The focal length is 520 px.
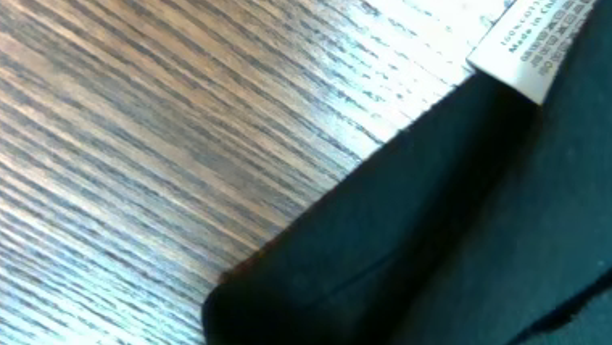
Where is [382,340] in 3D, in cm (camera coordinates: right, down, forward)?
(1.6, 3.5, 10.7)

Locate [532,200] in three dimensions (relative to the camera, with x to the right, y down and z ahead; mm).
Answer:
(41, 5, 93)

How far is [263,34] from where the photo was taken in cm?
10.5

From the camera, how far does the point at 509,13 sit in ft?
0.342

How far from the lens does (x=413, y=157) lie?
0.104m

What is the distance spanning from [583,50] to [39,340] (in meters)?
0.121

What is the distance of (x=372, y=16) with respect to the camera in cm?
10.6

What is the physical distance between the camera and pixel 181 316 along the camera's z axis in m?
0.113

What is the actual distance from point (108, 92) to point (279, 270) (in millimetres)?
50

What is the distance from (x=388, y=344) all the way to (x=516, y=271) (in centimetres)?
2.9

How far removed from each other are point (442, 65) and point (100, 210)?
0.077 metres

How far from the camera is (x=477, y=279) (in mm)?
96

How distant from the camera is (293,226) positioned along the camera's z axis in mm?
110

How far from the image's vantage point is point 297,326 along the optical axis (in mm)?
107

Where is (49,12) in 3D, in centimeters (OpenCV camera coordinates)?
(-5.0, -3.1, 10.3)

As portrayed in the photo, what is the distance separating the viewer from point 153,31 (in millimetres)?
104

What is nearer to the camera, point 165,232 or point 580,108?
point 580,108

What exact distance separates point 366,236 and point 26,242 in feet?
0.232

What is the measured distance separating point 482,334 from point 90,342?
0.082m
